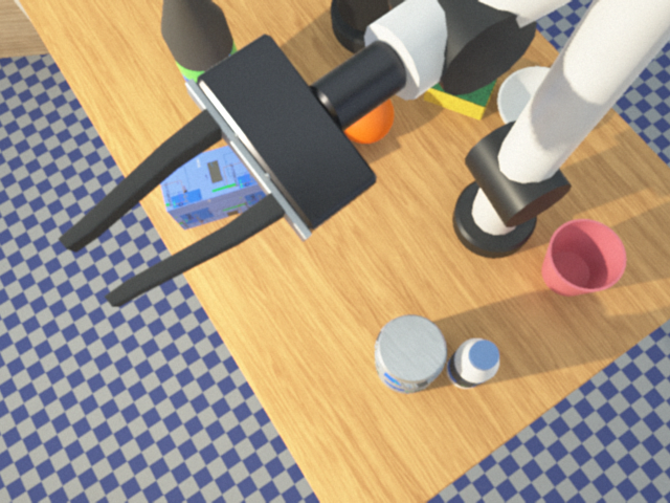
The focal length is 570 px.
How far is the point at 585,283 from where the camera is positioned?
2.358 feet

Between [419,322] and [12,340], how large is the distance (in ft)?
4.58

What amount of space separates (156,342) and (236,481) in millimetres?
426

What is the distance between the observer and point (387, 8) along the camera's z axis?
2.510 ft

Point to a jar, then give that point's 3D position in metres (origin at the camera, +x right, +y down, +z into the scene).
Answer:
(409, 353), at (0.079, 0.108, 0.595)

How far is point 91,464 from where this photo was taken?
4.832 ft

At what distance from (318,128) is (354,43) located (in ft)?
1.62

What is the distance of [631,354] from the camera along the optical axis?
145.6 centimetres

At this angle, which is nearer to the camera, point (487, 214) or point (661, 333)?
point (487, 214)

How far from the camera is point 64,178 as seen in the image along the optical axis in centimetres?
173.8

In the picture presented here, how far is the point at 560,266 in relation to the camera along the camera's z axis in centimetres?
72.8

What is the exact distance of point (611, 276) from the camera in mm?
661

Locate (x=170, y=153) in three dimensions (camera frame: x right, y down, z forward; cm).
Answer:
(-10.7, -6.4, 37.5)

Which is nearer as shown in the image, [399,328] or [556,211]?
[399,328]

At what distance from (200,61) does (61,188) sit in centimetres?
124.9

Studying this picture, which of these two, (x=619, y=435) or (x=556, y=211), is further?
(x=619, y=435)

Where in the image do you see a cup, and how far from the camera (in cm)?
(583, 258), 72.7 cm

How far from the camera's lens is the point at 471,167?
62.3cm

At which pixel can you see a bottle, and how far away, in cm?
[473,363], 57.1 cm

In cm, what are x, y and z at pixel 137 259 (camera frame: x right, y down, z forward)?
(-56.1, 2.2, 163.9)
